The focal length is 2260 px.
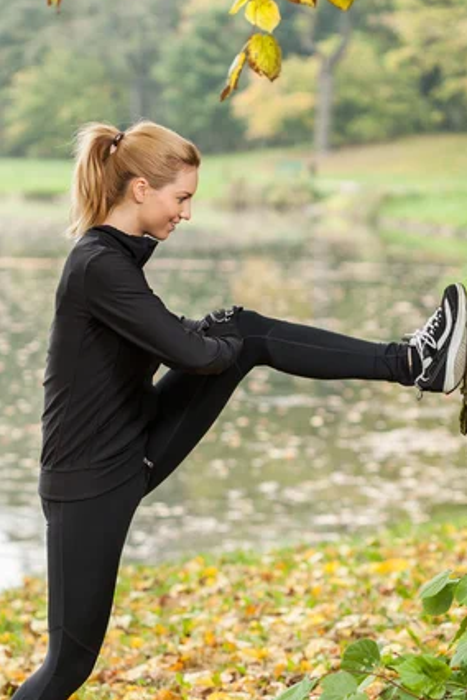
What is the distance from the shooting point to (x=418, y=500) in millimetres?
17867

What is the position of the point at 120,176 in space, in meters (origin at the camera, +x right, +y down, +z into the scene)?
(-0.31, -0.48, 6.23)

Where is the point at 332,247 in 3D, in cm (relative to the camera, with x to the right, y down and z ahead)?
(258, -266, 5865)

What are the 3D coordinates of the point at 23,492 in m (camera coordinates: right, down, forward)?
(-1.68, 1.14, 18.11)

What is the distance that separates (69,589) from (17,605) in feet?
18.9

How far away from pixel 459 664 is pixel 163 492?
43.2ft

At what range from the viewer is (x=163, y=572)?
12.8 metres

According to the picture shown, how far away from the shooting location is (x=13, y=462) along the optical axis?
1991 centimetres

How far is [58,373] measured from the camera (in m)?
6.06

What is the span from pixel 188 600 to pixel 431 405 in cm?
1406

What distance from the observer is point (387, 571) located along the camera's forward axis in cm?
1143

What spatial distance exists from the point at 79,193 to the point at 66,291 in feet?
1.41

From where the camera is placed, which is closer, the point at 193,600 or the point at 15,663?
the point at 15,663

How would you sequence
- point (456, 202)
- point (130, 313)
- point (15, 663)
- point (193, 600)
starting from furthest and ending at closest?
point (456, 202)
point (193, 600)
point (15, 663)
point (130, 313)

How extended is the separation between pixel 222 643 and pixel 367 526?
290 inches

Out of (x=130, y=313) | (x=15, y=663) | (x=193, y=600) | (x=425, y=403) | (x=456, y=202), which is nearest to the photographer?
(x=130, y=313)

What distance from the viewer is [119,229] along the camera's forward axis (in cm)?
620

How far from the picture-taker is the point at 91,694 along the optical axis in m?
8.29

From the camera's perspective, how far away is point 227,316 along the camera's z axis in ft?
21.0

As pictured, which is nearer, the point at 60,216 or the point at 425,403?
the point at 425,403

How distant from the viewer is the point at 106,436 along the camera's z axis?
611 cm

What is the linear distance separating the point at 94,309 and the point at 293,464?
13976 millimetres
